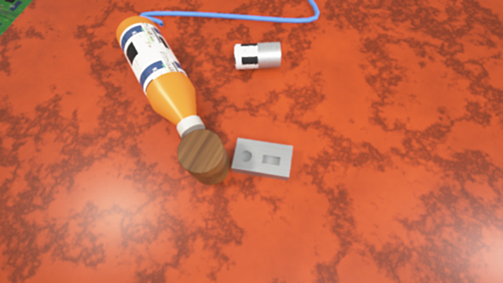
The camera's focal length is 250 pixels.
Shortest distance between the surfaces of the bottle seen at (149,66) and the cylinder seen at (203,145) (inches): 0.5
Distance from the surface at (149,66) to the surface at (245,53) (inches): 4.8
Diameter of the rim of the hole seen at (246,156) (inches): 0.5
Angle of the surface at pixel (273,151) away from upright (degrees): 89
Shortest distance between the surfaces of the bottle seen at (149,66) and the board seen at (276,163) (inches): 1.6
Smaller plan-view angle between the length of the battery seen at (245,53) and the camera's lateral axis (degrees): 2
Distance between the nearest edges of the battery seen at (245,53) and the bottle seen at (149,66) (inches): 2.5
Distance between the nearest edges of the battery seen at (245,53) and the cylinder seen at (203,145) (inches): 4.5
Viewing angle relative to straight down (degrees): 22
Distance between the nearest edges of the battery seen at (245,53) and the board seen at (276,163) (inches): 4.1
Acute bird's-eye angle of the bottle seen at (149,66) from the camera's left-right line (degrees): 59
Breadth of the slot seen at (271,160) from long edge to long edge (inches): 0.4
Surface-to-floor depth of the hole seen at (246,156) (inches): 0.2
